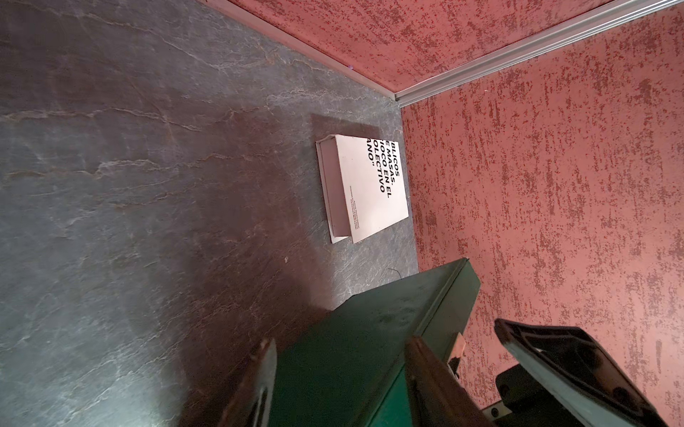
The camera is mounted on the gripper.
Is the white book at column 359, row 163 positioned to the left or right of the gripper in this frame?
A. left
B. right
B. right
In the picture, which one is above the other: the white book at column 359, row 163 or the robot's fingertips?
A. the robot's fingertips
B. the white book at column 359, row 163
B. the white book at column 359, row 163
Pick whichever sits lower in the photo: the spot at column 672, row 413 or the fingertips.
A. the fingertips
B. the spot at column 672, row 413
B. the spot at column 672, row 413
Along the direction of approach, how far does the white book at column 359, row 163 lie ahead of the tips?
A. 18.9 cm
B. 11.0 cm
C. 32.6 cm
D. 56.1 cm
C. 32.6 cm
